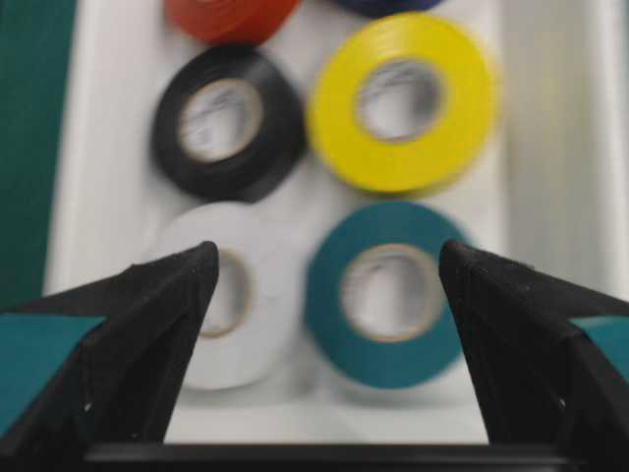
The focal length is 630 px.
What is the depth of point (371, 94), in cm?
26.2
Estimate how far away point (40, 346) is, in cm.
9.5
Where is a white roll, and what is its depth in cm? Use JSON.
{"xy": [250, 326], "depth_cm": 26.5}
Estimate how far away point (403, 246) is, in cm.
23.6
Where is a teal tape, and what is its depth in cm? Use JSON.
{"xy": [400, 364], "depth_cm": 22.9}
